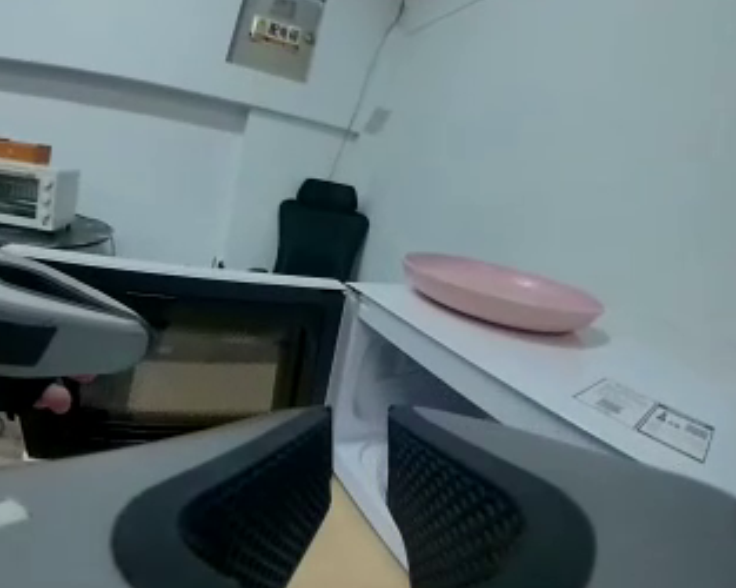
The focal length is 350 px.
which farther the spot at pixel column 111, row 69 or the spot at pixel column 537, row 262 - The spot at pixel column 111, row 69
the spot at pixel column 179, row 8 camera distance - 1.307 m
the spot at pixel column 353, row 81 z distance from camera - 1.847 m
